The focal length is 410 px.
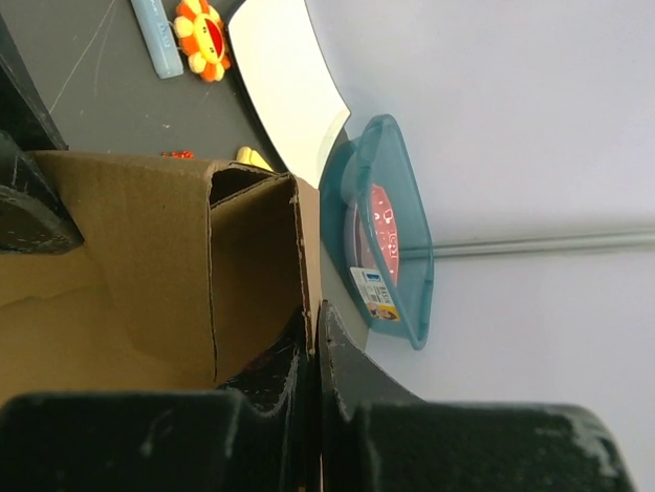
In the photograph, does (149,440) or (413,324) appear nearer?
(149,440)

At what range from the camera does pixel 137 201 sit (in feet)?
0.327

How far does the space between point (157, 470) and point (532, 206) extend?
2.616 ft

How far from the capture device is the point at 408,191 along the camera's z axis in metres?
0.731

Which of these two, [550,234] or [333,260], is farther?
[550,234]

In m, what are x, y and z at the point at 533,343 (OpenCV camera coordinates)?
(0.330, 0.156, 0.651)

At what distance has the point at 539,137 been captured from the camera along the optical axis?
633 mm

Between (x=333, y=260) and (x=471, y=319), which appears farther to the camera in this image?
(x=471, y=319)

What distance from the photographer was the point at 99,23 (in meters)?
0.274

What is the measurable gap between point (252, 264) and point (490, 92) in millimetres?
576

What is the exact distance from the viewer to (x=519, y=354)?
2.123 ft

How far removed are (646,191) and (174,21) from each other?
720 millimetres

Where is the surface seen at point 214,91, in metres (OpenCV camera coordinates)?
(-0.104, -0.141, 0.376)

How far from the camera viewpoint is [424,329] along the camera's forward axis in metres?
0.718

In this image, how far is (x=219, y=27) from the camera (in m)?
0.361

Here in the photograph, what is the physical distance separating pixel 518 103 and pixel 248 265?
59.2 cm

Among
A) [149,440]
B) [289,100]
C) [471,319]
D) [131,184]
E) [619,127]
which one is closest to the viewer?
[149,440]

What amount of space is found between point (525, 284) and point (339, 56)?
1.650 ft

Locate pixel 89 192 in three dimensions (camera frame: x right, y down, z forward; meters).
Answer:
(-0.061, -0.014, 0.104)

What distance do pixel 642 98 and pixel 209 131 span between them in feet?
1.892

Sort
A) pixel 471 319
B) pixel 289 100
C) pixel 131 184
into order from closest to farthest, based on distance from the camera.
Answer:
pixel 131 184 < pixel 289 100 < pixel 471 319

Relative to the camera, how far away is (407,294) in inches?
30.47

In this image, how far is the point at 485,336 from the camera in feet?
2.261
